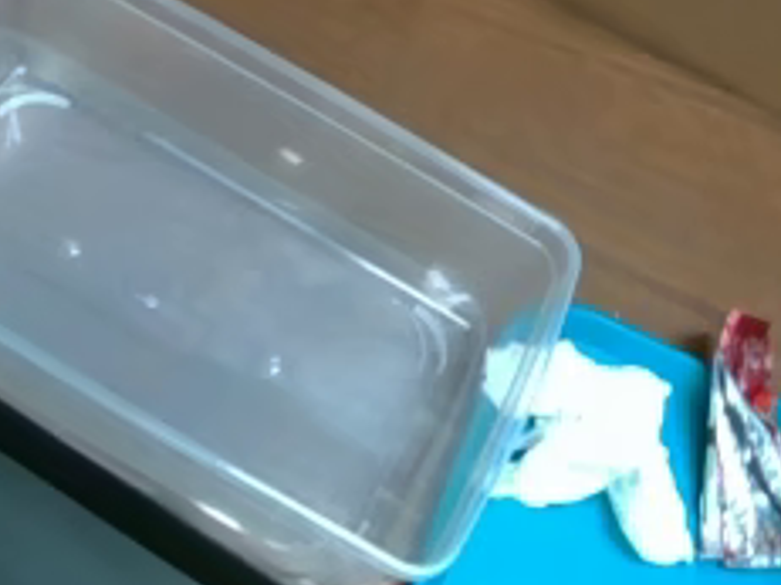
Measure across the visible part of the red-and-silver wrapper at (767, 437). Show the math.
Actual size ~ 12.4 cm
Edges: (767, 322), (767, 566)
Size in the image = 566 - 322 = 244 px
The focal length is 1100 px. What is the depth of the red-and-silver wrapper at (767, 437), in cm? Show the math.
Distance = focal length * actual size / size in the image = 1100 * 12.4 / 244 = 55.9 cm
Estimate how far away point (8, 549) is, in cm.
48.4
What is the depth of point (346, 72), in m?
0.65
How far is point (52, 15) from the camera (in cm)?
55.7
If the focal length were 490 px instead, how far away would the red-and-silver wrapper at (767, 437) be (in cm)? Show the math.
Distance = focal length * actual size / size in the image = 490 * 12.4 / 244 = 24.9 cm
